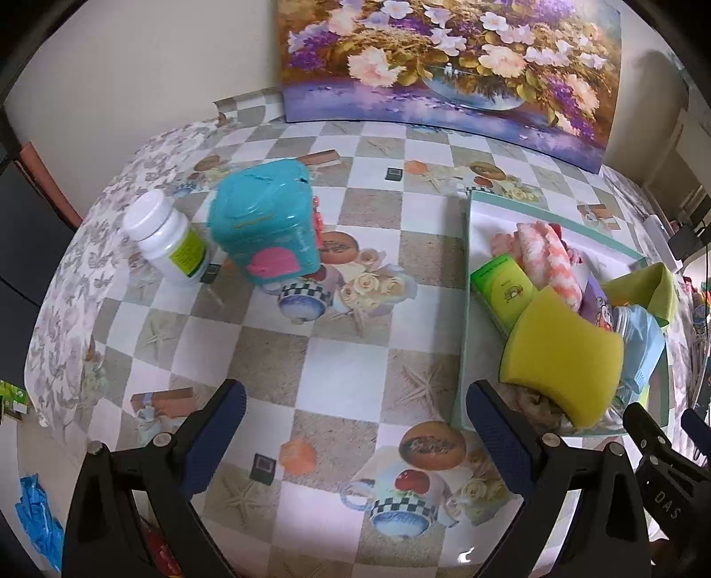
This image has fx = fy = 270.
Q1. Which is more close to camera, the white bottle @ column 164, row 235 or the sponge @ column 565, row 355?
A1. the sponge

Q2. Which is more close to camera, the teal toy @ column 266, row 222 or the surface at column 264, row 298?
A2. the teal toy @ column 266, row 222

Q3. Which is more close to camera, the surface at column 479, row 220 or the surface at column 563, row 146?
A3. the surface at column 479, row 220

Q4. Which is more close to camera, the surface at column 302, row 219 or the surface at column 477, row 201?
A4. the surface at column 302, row 219

